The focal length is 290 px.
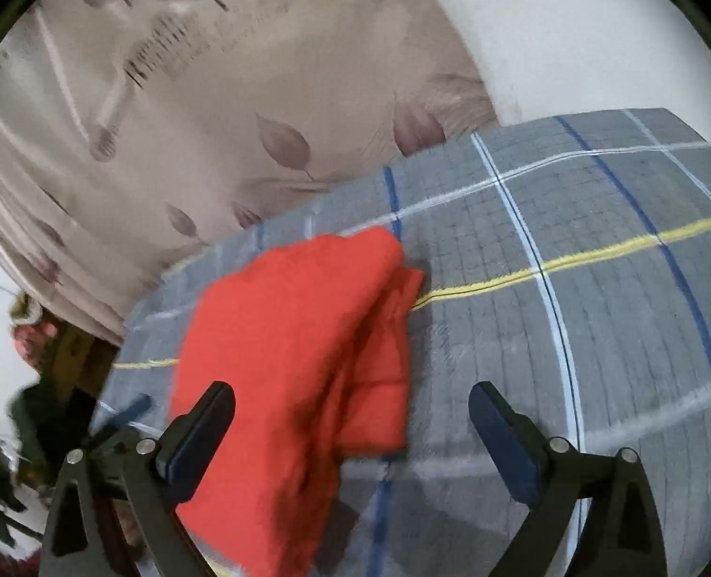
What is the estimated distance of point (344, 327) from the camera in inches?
6.55

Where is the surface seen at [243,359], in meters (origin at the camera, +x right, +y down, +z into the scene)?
(-0.080, 0.051, 0.193)

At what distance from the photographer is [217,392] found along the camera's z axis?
96 millimetres

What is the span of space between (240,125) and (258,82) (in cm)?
6.1

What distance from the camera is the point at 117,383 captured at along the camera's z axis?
0.465 metres

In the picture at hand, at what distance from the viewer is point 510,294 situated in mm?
165

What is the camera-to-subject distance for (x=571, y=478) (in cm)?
4.6

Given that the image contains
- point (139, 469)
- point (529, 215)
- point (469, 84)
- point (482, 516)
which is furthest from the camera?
point (469, 84)

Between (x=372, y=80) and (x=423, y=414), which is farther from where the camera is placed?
(x=372, y=80)

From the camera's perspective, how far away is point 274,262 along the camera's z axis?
0.234m

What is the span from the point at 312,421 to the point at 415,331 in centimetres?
8.6

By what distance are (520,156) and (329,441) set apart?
277 mm

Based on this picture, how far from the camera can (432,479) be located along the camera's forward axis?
4.81 inches

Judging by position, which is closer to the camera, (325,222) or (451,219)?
(451,219)

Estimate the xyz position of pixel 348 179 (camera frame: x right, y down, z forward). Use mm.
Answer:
(-9, -136, 346)

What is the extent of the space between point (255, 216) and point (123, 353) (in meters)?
0.524

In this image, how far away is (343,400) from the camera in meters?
0.158
